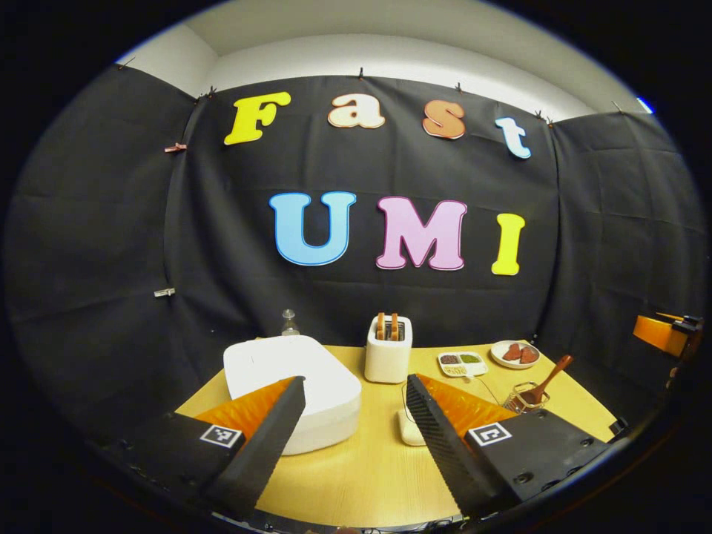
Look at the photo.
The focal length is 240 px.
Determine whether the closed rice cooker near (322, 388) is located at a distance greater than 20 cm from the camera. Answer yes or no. Yes.
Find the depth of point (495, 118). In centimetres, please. ~77.3 cm.
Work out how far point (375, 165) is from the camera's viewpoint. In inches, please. ~32.3 in.
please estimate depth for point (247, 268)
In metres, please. ~0.841 m.
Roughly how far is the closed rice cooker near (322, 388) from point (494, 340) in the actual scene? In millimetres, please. ~834 mm.
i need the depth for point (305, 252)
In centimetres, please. ~85.1 cm.
